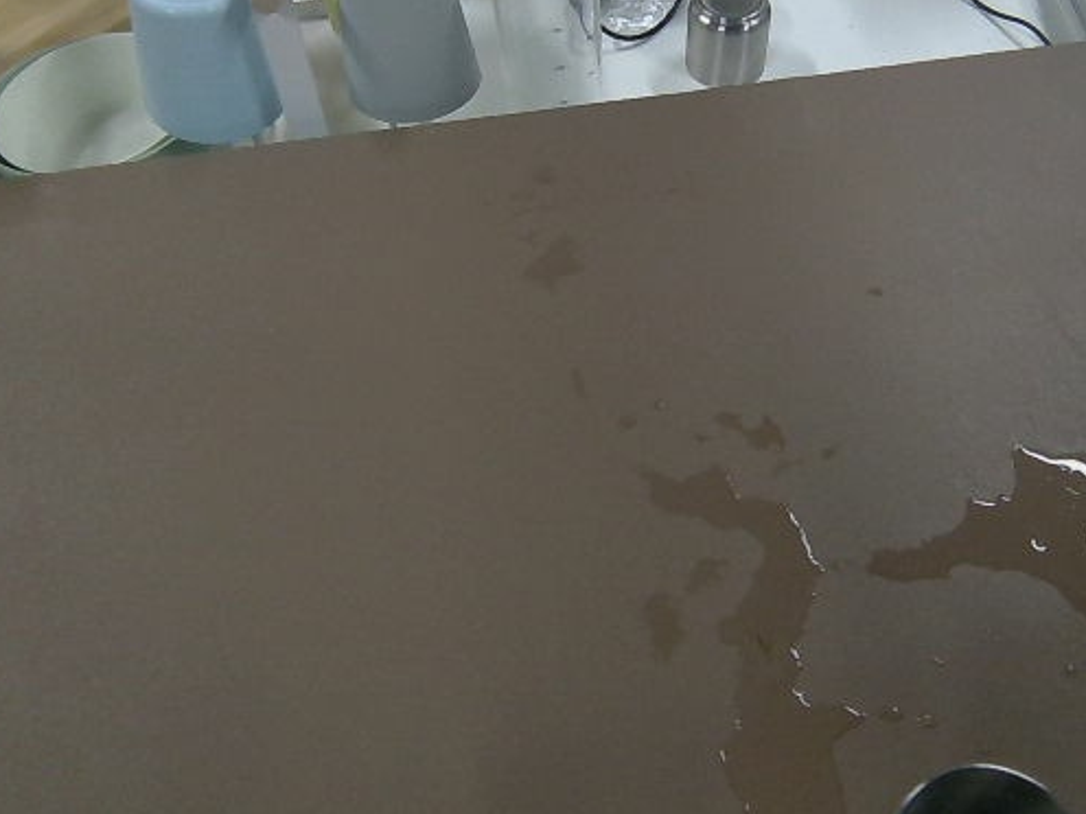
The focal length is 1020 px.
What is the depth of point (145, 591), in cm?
37.0
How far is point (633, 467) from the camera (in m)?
0.41
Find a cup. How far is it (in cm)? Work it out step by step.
Position in the image: (206, 82)
Opposite edges: (140, 61), (255, 27)
Apparent size = sqrt((255 - 140)^2 + (61 - 27)^2) = 120 px
True size: about 6.2 cm
Distance from the camera = focal length * true size / apparent size = 1020 * 6.2 / 120 = 52.7 cm
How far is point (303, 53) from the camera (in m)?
0.52
